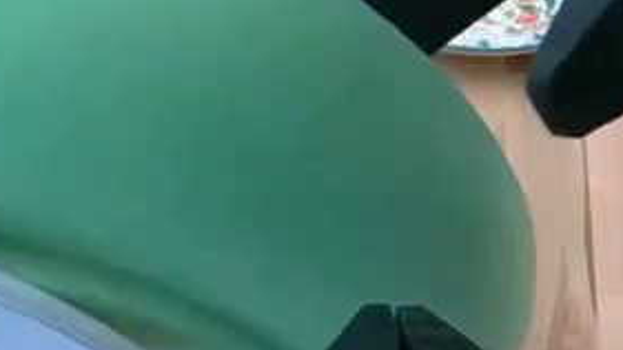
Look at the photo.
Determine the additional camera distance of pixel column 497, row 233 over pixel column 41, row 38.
Pixel column 497, row 233 is 38 millimetres farther back.
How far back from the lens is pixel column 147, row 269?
The camera is 99 millimetres from pixel column 147, row 269.
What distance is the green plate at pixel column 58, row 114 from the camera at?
That's 96 millimetres.
